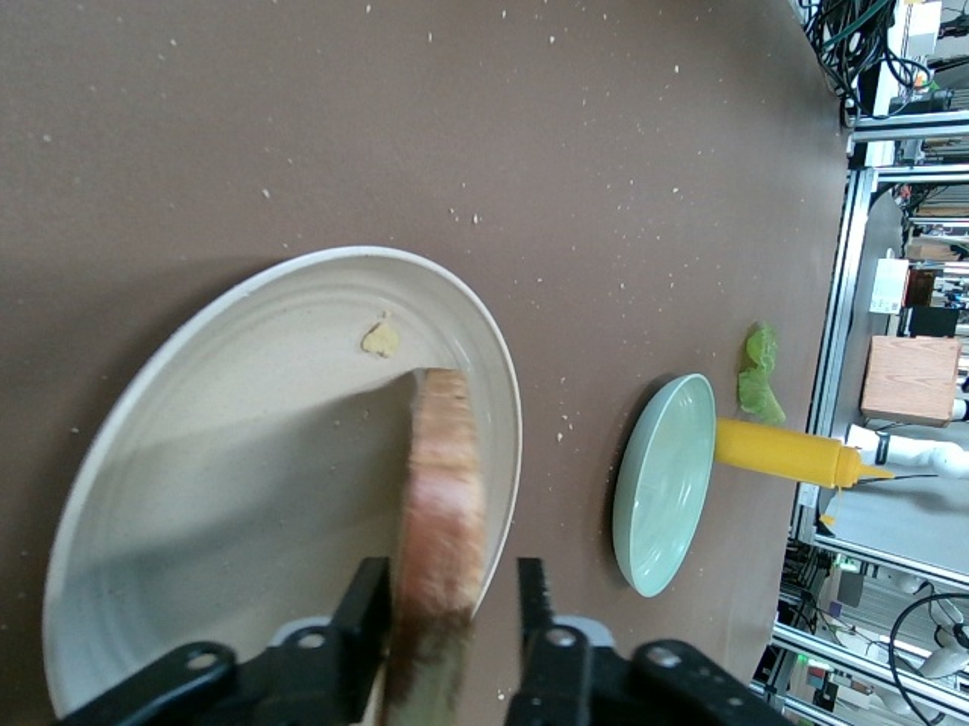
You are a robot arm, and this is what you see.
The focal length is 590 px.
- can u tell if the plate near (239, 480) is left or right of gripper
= left
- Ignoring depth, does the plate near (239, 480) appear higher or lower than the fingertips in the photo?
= higher
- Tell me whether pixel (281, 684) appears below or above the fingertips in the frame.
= below
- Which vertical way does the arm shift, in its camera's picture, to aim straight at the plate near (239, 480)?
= up
